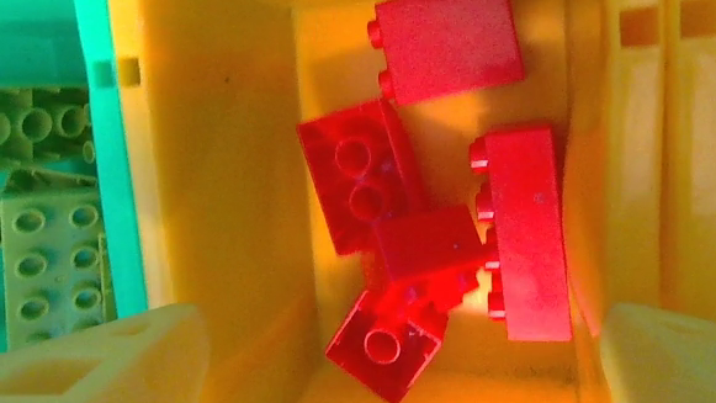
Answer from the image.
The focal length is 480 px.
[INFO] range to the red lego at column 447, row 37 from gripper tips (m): 0.082
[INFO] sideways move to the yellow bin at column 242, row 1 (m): left 0.050
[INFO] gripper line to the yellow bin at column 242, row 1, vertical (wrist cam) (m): up 0.047
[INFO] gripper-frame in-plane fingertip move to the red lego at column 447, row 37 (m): right 0.013 / up 0.039
